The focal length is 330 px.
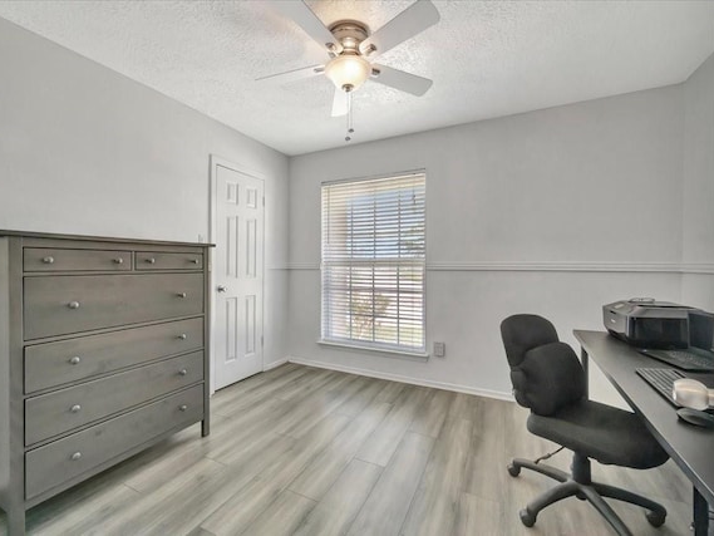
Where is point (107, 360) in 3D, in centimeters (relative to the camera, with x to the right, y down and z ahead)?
(-131, 49, 166)

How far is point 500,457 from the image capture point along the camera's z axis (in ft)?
6.70

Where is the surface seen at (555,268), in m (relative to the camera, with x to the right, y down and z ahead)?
(1.61, 0.00, 2.74)

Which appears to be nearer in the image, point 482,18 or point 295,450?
point 482,18

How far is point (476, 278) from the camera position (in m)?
3.02

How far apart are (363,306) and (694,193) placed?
2.70m

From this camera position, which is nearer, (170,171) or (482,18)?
(482,18)

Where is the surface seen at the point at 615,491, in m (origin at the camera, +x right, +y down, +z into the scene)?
(1.20, 1.04, 1.57)

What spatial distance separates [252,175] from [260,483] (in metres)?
2.72

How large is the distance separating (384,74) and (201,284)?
1735 millimetres

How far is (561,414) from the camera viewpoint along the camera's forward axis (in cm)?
159

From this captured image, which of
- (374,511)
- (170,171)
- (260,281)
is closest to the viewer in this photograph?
(374,511)

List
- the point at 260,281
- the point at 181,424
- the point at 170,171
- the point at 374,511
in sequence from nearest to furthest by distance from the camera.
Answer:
the point at 374,511 < the point at 181,424 < the point at 170,171 < the point at 260,281

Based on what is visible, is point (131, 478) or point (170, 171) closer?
point (131, 478)

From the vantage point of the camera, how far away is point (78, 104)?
1981 millimetres

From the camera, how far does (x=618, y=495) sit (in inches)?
61.5

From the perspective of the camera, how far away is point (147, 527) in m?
1.43

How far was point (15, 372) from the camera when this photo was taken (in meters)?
1.33

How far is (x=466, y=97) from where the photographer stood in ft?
8.41

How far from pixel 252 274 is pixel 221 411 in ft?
4.41

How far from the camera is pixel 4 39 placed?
1664mm

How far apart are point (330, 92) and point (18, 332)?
2.31 m

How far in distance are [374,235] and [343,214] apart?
1.51ft
